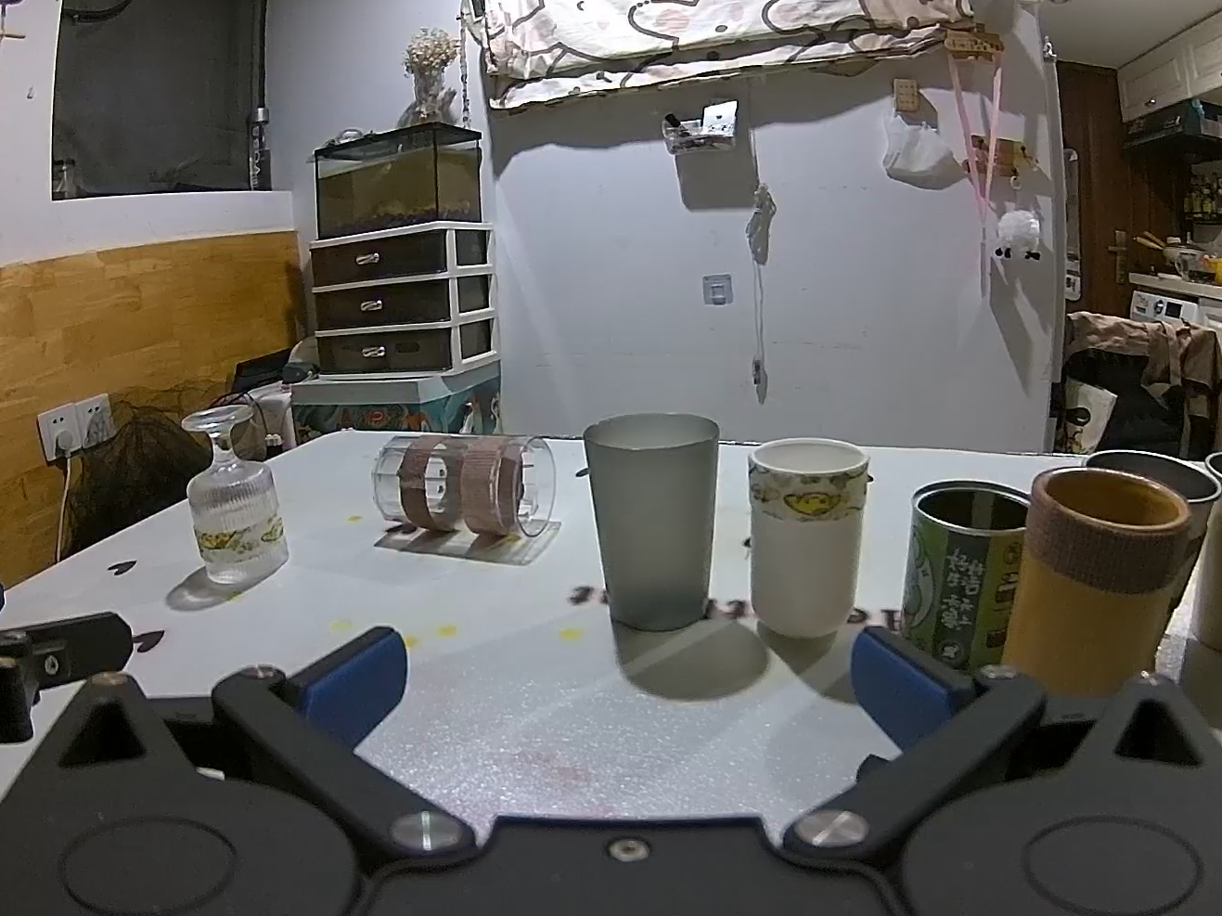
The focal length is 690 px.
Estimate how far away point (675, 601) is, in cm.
38.5
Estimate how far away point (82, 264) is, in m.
0.927
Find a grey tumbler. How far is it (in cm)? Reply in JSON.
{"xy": [653, 464], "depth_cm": 35.5}
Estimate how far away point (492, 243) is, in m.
1.381
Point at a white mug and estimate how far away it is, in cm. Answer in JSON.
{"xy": [807, 484], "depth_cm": 33.1}
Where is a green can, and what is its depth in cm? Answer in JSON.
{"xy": [968, 535], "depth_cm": 30.1}
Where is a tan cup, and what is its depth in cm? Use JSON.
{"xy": [1107, 535], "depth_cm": 20.2}
